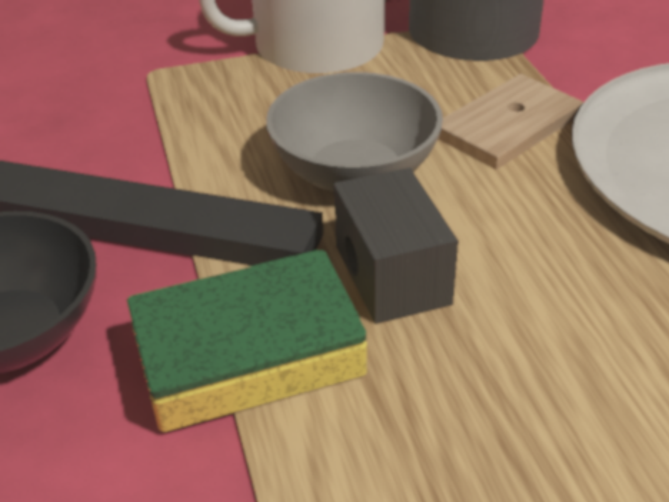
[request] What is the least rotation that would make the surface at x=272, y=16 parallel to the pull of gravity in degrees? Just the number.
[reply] 0
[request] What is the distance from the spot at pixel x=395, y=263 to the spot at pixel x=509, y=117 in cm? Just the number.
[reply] 18.3
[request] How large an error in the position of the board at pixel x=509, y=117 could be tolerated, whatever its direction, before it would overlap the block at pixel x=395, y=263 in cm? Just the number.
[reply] 7.7
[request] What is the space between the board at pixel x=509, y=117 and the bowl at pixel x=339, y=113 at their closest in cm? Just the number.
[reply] 1.8
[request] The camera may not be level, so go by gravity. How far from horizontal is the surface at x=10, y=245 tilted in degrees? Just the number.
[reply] 61
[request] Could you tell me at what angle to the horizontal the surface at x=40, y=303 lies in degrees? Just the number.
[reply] 1
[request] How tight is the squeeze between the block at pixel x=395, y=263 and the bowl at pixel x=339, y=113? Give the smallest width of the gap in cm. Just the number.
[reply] 1.4
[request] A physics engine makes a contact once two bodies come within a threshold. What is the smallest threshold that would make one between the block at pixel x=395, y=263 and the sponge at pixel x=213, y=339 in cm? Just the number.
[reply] 1.4
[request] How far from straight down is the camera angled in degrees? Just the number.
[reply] 50
